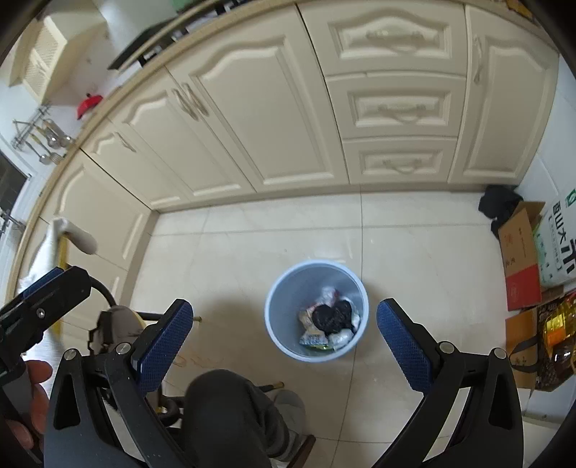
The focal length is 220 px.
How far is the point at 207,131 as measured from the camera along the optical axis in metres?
0.681

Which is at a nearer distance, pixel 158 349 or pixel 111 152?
pixel 158 349

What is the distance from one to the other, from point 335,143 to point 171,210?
1.057 metres

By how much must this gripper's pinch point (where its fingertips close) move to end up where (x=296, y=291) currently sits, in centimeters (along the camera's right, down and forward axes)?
(4.1, 12.3, 49.9)

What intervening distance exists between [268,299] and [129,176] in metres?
1.003

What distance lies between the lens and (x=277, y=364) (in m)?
0.691

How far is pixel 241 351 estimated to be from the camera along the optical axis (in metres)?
0.754

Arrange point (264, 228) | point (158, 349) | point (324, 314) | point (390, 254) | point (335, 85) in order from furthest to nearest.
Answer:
point (264, 228) → point (390, 254) → point (324, 314) → point (335, 85) → point (158, 349)

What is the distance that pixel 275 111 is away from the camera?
0.584 meters

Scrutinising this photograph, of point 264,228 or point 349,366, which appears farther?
point 264,228

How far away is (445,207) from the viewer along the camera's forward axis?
0.726 metres

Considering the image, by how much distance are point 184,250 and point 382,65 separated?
45.37 inches

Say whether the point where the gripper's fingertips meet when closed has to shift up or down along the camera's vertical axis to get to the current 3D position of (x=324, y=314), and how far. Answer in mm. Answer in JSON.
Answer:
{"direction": "down", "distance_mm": 193}

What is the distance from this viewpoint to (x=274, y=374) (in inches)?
26.63

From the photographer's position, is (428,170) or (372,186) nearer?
(428,170)

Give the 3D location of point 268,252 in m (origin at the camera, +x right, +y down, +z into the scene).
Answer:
(-0.057, 0.069, 0.918)

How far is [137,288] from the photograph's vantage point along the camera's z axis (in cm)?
110.5

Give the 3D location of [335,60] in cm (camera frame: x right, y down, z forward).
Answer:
(13.1, -43.0, 40.4)

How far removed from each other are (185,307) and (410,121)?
2.298 ft

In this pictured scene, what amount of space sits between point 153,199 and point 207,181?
46.7 cm

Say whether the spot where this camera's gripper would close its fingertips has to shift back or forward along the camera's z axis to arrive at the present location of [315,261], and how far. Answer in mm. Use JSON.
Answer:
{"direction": "forward", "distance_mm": 435}

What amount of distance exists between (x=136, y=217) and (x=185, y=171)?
0.568m

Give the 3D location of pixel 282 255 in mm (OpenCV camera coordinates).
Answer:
(1, 78, 890)

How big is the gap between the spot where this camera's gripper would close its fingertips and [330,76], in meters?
0.563

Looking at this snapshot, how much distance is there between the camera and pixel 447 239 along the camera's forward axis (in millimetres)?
676

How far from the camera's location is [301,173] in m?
0.826

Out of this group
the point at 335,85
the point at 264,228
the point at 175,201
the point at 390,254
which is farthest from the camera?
the point at 175,201
